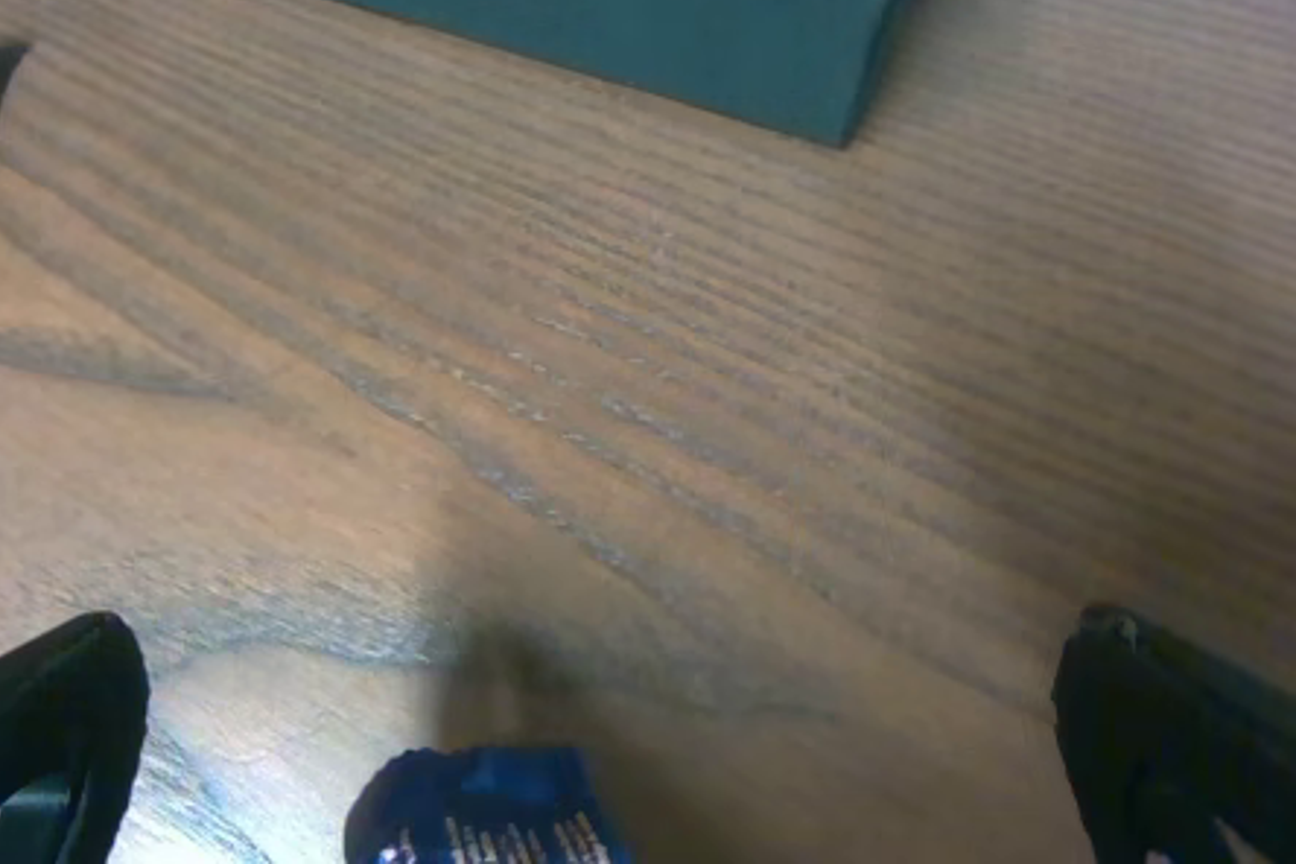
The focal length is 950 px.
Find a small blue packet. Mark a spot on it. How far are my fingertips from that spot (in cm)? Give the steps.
Where the fingertips would meet: pixel (590, 682), depth ~ 9.5 cm
Small blue packet: pixel (494, 804), depth ~ 11.9 cm
Forward = object depth - fingertip depth = 11.9 - 9.5 = 2.4 cm
Right of the fingertips ~ -1.2 cm
Down from the fingertips ~ 2.4 cm
Total distance = sqrt(forward**2 + right**2 + down**2) = sqrt(2.4**2 + (-1.2)**2 + 2.4**2) = 3.6 cm
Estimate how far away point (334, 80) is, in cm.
20.5
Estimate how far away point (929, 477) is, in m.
0.156
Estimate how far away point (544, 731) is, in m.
0.141
